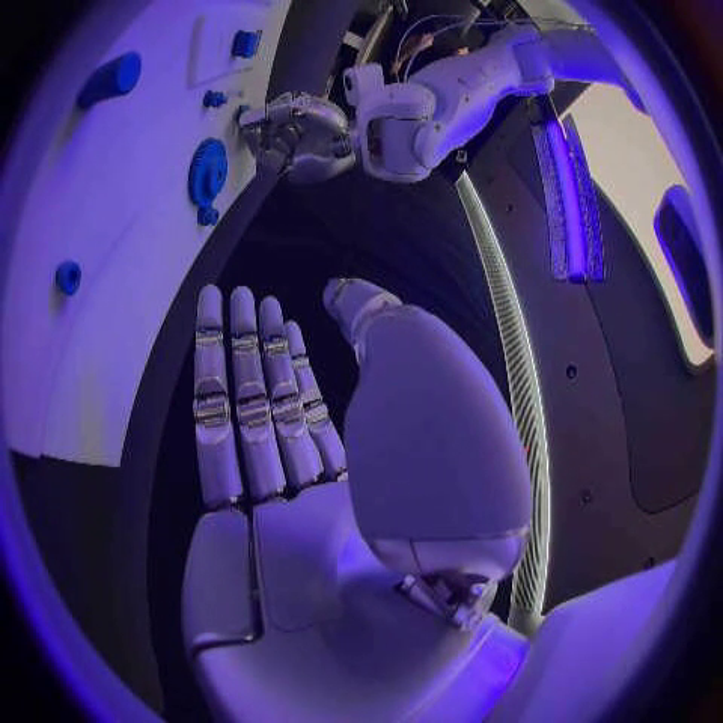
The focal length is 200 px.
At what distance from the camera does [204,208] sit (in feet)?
0.556
